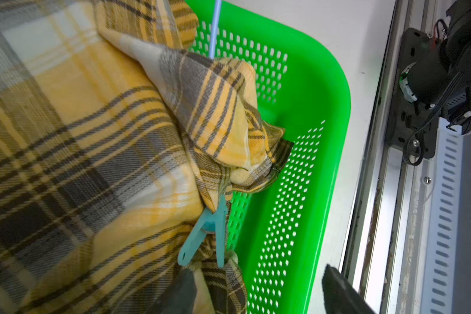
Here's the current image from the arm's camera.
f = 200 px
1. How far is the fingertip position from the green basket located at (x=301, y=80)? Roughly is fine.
18 centimetres
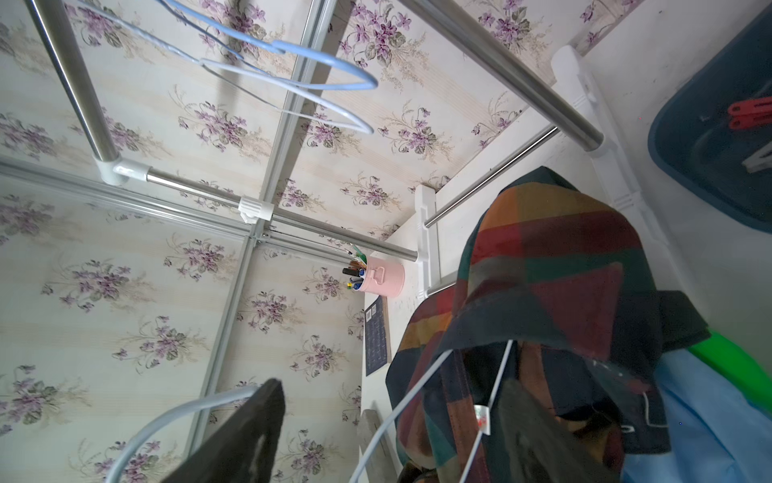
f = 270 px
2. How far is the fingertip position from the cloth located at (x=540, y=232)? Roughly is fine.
19 centimetres
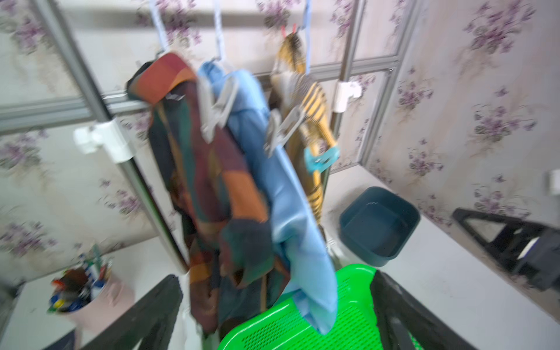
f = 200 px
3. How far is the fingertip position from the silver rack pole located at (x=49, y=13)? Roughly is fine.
28 centimetres
